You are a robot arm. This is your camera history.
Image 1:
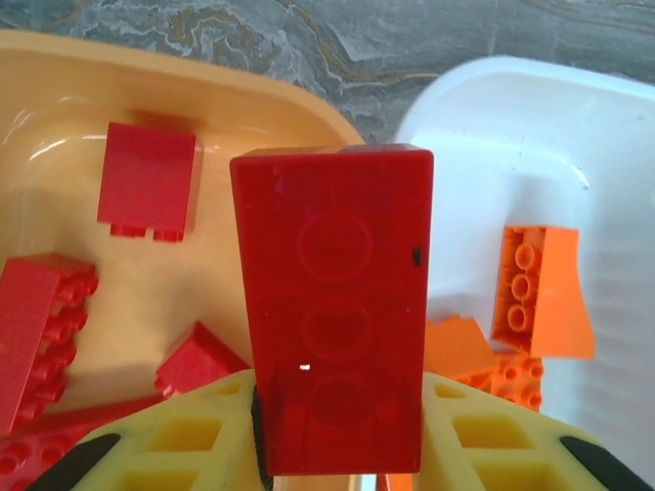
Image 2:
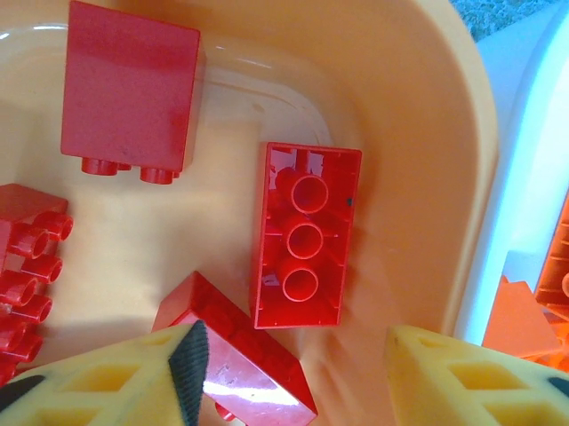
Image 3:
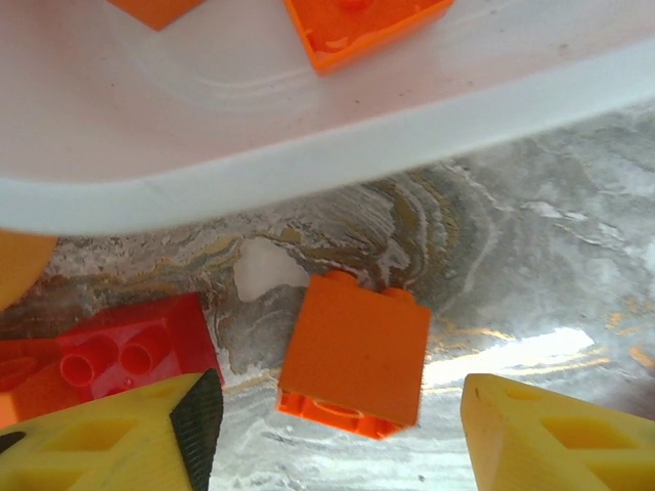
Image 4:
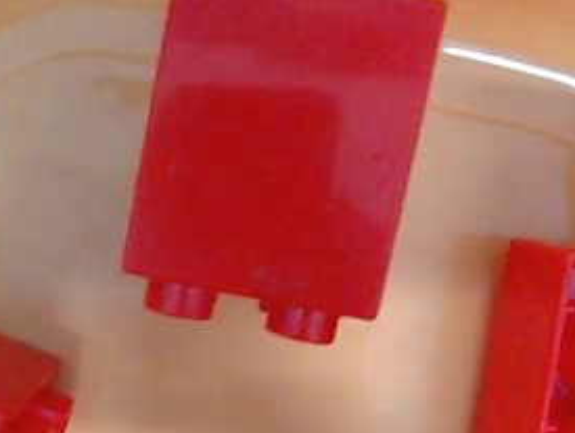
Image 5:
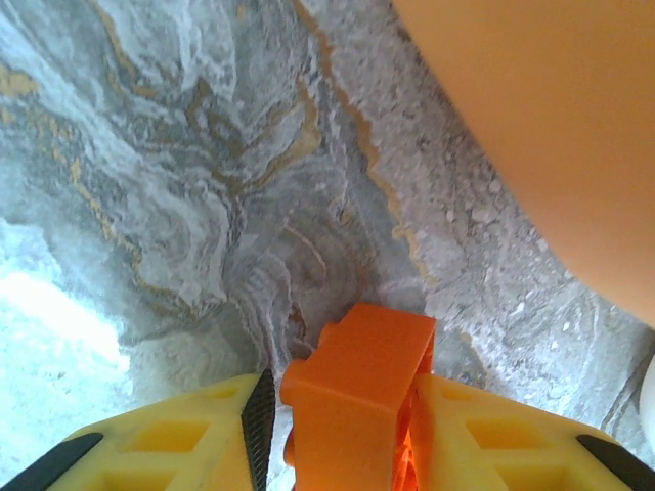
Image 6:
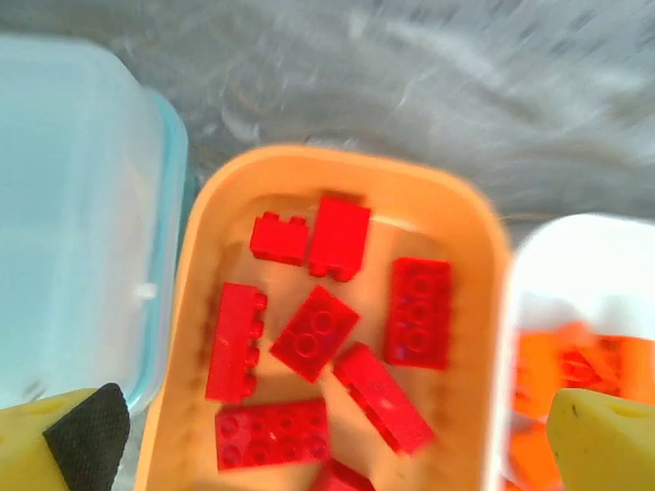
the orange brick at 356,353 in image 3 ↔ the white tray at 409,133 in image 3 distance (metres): 0.065
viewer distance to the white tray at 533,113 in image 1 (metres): 0.180
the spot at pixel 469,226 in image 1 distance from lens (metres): 0.213
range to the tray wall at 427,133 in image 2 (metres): 0.090
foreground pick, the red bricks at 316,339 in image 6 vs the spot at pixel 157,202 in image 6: spot at pixel 157,202 in image 6
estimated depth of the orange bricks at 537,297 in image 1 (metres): 0.189
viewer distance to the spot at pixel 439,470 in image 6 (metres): 0.244
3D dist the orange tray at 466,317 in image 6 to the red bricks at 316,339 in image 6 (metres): 0.085
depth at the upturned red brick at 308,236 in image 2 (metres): 0.123
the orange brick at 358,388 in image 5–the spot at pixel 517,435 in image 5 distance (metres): 0.029
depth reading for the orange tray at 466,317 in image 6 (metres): 0.243
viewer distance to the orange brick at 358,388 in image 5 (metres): 0.067
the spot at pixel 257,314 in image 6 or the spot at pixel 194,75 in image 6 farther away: spot at pixel 194,75 in image 6
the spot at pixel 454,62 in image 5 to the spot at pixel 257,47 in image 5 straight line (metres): 0.039
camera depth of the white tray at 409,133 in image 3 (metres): 0.045
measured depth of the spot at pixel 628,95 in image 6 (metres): 0.321
